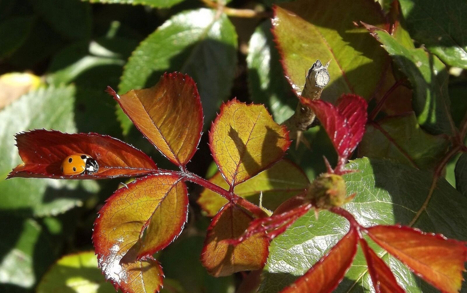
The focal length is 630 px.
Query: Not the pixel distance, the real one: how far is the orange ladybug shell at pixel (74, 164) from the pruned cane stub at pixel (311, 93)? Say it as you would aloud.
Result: five centimetres
